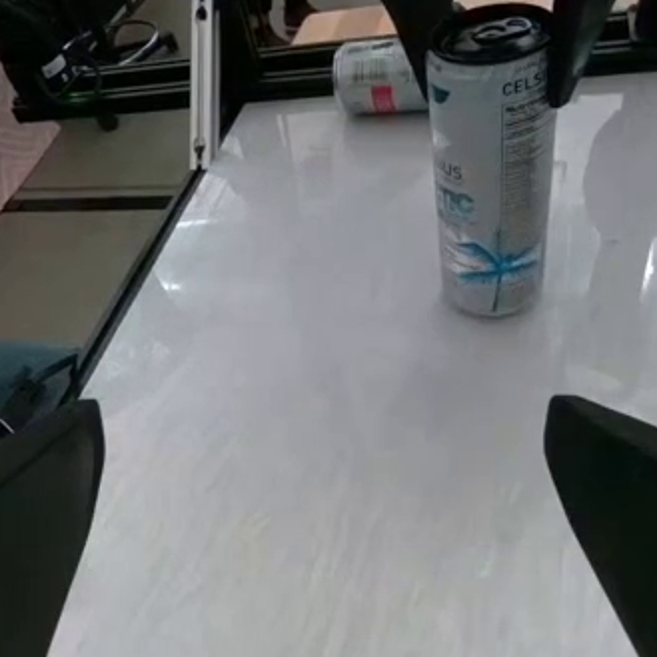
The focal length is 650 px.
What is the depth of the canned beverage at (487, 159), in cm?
30.3
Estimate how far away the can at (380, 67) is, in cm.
48.8
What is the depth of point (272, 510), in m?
0.33
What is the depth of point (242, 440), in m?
0.36
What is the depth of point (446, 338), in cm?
37.7
